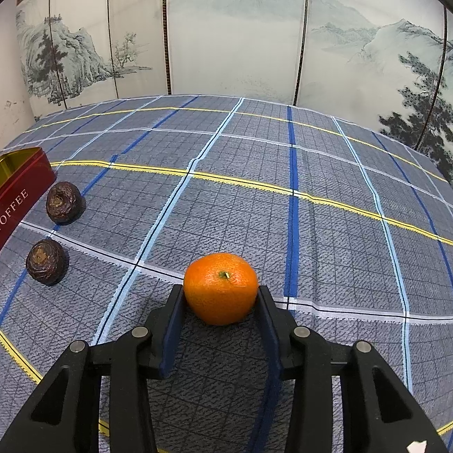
To end up at the dark wrinkled fruit near (65, 202), does the mandarin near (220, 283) have to move farther from the camera or closer to it?
farther
Which vertical direction in the image is the mandarin from the dark wrinkled fruit near (65, 202)? Answer up or down.
down
Relative to the mandarin, tell me if the dark wrinkled fruit near (65, 202) is right or left in the image.
left
I need to know whether the mandarin is too wide for fingers that open to 0.075 m. Is it? Return a boolean.
false
